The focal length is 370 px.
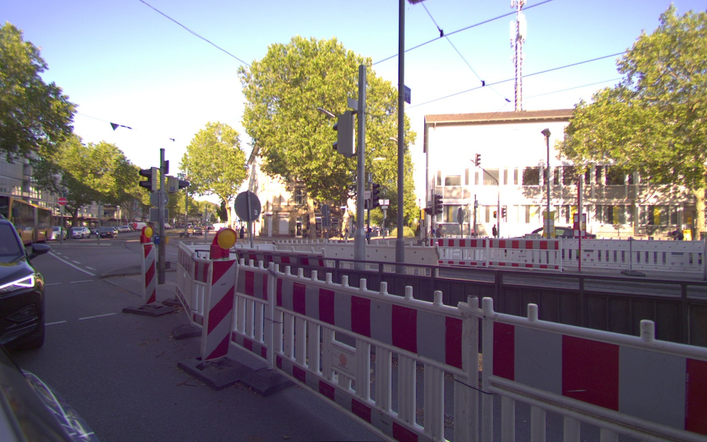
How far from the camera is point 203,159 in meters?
58.4

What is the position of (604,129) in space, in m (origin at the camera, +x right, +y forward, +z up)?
(18.71, 26.81, 6.44)

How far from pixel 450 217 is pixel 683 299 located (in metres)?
30.6

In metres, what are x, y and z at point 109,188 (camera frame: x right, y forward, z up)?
(-43.11, 66.46, 5.51)

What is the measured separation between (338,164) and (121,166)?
183 feet

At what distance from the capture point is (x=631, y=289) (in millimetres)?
9078

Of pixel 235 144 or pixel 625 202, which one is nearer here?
pixel 625 202

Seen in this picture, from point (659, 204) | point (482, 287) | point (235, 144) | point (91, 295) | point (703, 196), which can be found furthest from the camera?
point (235, 144)

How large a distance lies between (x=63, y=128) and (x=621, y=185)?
5336 cm

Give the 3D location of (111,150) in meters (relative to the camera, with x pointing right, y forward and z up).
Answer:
(-45.02, 69.91, 12.73)

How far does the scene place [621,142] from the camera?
26.3 m

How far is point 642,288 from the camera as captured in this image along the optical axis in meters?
9.14

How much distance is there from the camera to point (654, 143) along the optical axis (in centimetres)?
2369

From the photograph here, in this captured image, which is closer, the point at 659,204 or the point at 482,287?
the point at 482,287

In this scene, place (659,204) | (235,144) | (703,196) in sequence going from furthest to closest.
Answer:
(235,144)
(659,204)
(703,196)

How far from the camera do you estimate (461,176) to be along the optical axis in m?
37.6

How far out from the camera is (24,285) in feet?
13.5

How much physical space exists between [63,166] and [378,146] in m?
54.6

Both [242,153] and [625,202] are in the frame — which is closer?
[625,202]

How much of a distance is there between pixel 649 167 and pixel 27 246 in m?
37.5

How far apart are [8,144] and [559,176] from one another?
56.8 meters

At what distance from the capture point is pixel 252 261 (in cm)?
384

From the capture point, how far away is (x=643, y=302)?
7.49 m
